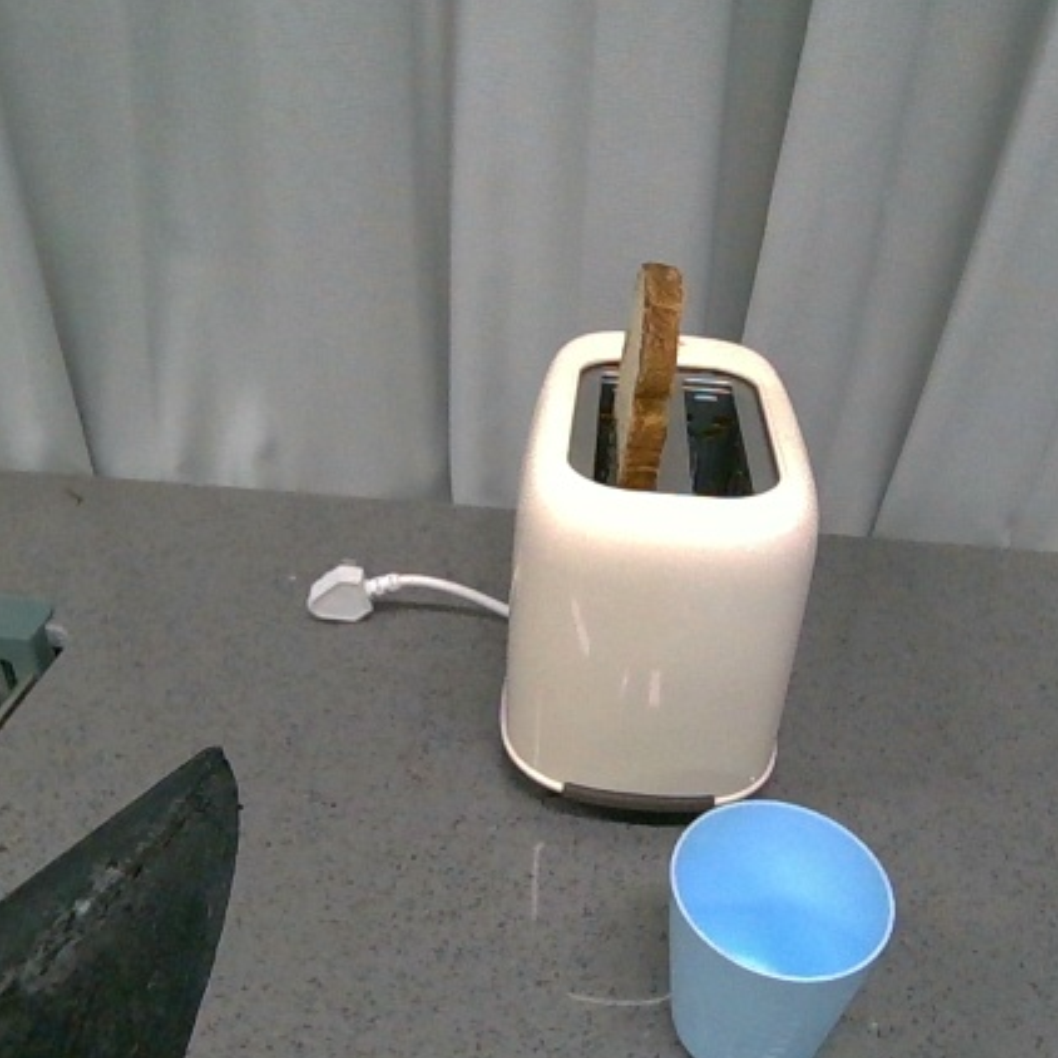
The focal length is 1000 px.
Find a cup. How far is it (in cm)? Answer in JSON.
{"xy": [783, 903], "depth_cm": 38.9}
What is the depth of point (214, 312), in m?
0.679
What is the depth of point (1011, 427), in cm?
66.1
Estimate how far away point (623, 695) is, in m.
0.436
